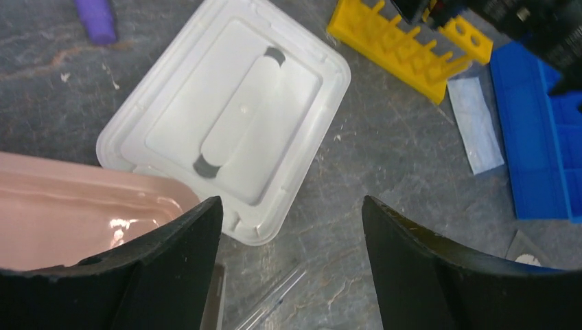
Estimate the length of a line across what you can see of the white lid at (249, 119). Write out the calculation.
Actual size ≈ 22.0 cm
Opposite edges: (153, 66), (314, 155)
Size in pixels = √((314 - 153)² + (155 - 66)²) = 184 px
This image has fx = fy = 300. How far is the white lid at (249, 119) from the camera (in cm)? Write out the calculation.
Depth = focal length · actual size / size in pixels = 300 · 22.0 / 184 = 35.9 cm
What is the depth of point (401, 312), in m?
0.094
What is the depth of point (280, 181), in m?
0.374
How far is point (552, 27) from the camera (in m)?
0.203
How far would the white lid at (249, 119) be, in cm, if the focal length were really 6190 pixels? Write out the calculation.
Depth = focal length · actual size / size in pixels = 6190 · 22.0 / 184 = 740.1 cm
